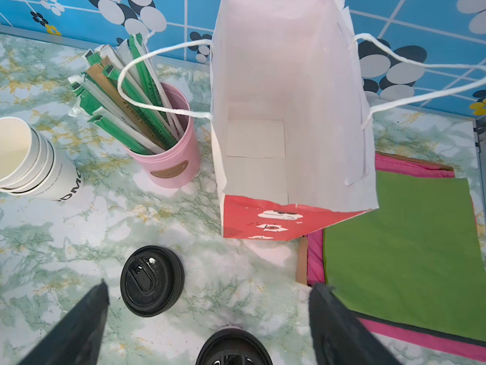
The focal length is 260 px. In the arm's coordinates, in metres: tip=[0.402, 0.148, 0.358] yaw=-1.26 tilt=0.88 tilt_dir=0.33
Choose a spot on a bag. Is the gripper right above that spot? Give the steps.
Bag: at (269, 182)
Going straight down, the gripper lands at: (210, 277)
Gap right in the image: about 0.106 m
Gap up in the image: about 0.143 m
Image right, in the arm's axes = (cos(yaw), sin(yaw)) = (cos(-1.26), sin(-1.26)) = (0.306, -0.952)
Image up, in the arm's axes = (-sin(yaw), cos(yaw)) = (0.952, 0.306)
Move = gap right * image right + gap up * image up = 0.106 * (0.306, -0.952) + 0.143 * (0.952, 0.306) = (0.169, -0.057) m
Goal = tip + move = (0.402, 0.148) + (0.169, -0.057) = (0.571, 0.091) m
Distance to move = sqrt(0.169^2 + (-0.057)^2) = 0.178 m
Lined up (within 0.02 m)? 0.178 >= 0.02, so no
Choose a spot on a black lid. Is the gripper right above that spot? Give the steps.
Black lid: at (151, 279)
Going straight down, the gripper lands at: (210, 277)
Gap right in the image: about -0.083 m
Gap up in the image: about -0.002 m
Image right, in the arm's axes = (cos(yaw), sin(yaw)) = (cos(-1.26), sin(-1.26)) = (0.306, -0.952)
Image up, in the arm's axes = (-sin(yaw), cos(yaw)) = (0.952, 0.306)
Move = gap right * image right + gap up * image up = -0.083 * (0.306, -0.952) + (-0.002) * (0.952, 0.306) = (-0.027, 0.078) m
Goal = tip + move = (0.402, 0.148) + (-0.027, 0.078) = (0.375, 0.226) m
Distance to move = sqrt((-0.027)^2 + 0.078^2) = 0.083 m
Lined up (within 0.02 m)? 0.083 >= 0.02, so no
